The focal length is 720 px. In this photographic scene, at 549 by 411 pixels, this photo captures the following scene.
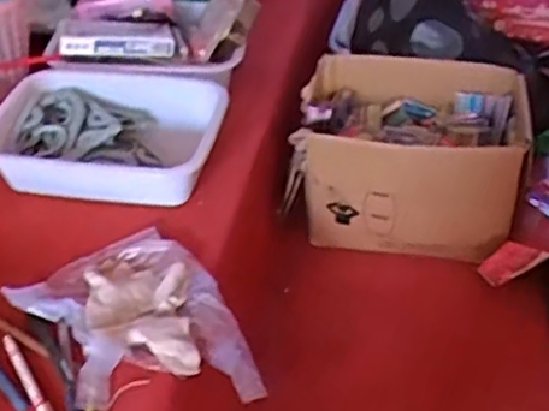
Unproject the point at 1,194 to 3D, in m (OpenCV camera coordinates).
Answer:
(-0.359, -0.015, 0.967)

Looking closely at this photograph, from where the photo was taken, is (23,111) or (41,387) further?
(23,111)

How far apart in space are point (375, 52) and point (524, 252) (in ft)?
1.25

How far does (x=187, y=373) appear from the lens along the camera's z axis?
0.74m

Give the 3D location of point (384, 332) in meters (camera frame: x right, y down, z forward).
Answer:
(0.158, 0.182, 1.034)

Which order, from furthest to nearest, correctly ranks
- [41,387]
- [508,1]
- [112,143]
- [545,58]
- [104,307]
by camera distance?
[508,1] > [545,58] > [112,143] > [104,307] > [41,387]

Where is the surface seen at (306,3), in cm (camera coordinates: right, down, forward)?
(6.3, -40.1, 143.2)

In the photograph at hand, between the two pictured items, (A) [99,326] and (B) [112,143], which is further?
(B) [112,143]

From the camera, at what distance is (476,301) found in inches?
39.84

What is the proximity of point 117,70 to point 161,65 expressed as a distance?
0.208ft

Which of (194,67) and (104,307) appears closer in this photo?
(104,307)

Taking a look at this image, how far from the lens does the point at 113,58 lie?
1.05 meters

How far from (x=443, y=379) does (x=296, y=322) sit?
22.1cm

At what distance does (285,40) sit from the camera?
54.19 inches

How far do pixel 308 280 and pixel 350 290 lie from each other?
0.06m

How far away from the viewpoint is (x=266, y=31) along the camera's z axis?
1424mm

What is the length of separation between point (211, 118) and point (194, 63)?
12.9 centimetres

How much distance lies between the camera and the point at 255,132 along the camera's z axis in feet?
3.50

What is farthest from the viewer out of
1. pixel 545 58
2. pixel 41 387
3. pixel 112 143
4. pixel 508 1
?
pixel 508 1

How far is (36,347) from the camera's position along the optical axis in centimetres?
75.2

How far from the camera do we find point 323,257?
1085mm

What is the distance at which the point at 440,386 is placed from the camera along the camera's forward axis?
3.282 ft

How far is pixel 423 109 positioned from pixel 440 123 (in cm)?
3.9
